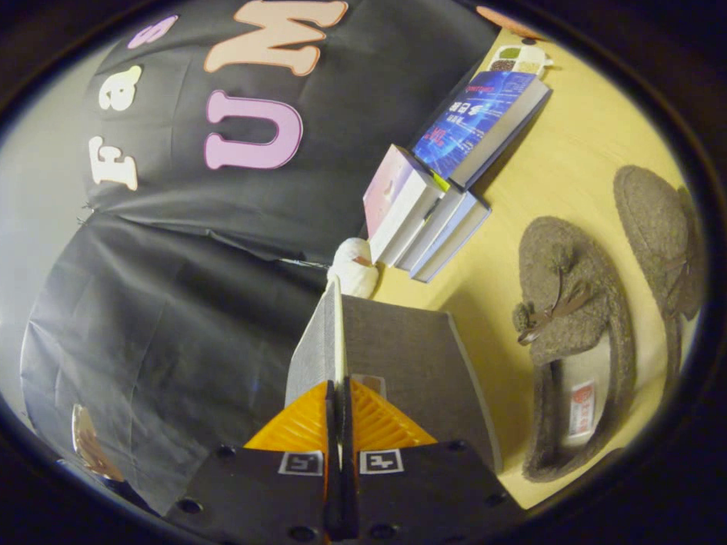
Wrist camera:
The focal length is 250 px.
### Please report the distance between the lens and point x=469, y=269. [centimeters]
31.8

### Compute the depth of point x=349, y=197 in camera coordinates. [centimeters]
77.3

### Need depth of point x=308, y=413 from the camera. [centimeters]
9.5

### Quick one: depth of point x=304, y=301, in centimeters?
84.2

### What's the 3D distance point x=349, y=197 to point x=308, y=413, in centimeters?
76.2

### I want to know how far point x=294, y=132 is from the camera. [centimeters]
57.7

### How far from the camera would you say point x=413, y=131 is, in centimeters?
59.9

